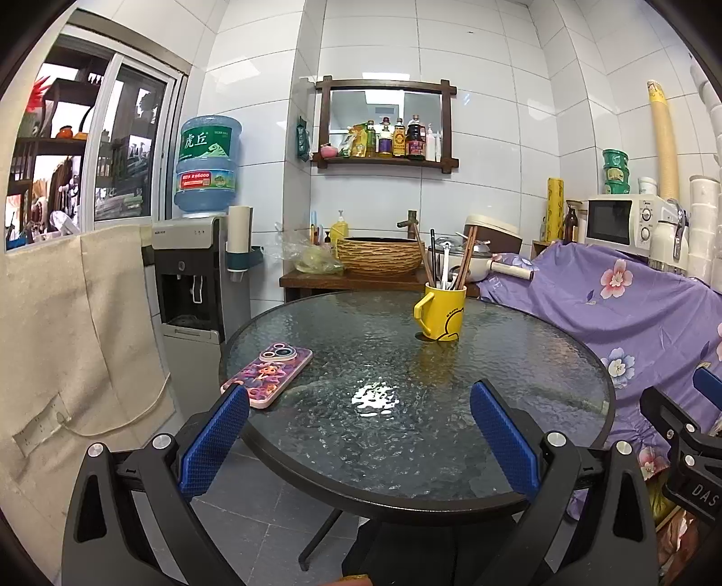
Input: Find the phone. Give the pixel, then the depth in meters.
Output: (266,369), 0.39 m
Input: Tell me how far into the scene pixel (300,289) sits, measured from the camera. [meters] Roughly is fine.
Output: It's 1.11 m away.
